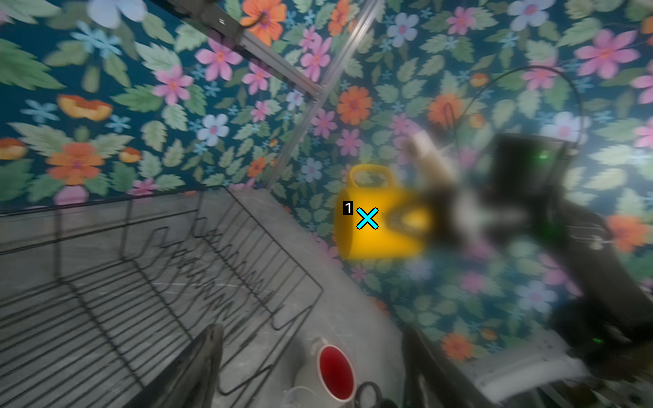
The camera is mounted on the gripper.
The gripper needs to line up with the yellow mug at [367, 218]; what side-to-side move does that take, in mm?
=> right: 61 millimetres
